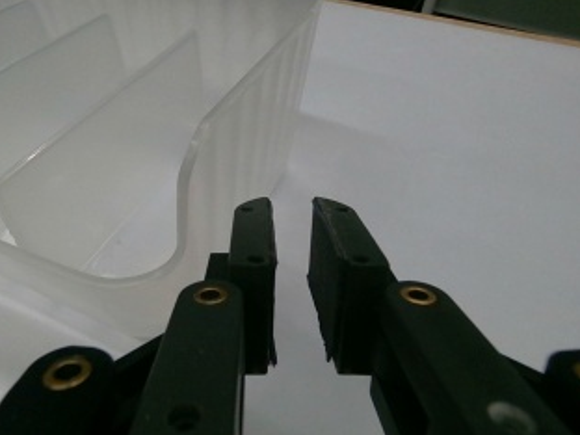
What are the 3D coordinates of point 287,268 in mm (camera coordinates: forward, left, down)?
(182, 2, 23)

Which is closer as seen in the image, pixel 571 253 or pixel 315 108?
pixel 571 253

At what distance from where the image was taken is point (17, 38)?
8.09 inches

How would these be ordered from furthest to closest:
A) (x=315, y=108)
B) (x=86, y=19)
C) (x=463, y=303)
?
(x=315, y=108)
(x=86, y=19)
(x=463, y=303)

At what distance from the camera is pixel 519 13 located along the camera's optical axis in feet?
4.57

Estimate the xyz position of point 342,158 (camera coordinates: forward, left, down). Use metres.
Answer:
(0.235, -0.030, -0.034)

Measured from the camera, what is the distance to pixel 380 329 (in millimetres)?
78

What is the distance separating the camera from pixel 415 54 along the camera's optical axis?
32.6cm

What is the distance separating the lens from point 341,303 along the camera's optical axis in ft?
0.26

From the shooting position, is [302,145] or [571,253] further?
[302,145]

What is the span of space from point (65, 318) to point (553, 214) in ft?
0.77

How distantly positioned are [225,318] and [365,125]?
0.21 metres

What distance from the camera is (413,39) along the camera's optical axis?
0.34 meters

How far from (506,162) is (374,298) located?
20.1 centimetres

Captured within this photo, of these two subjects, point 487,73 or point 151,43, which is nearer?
point 151,43

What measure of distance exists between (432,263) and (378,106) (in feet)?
0.41

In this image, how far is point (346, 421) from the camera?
14.1 cm

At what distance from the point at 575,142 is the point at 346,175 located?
0.482 ft

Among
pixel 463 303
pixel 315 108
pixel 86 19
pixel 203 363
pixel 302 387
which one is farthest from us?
pixel 315 108

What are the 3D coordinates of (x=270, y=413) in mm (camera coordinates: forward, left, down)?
(140, 7, 68)

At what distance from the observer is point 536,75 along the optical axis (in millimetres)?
313

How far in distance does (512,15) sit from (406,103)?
1.44 m

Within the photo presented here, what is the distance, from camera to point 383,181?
22.4 cm
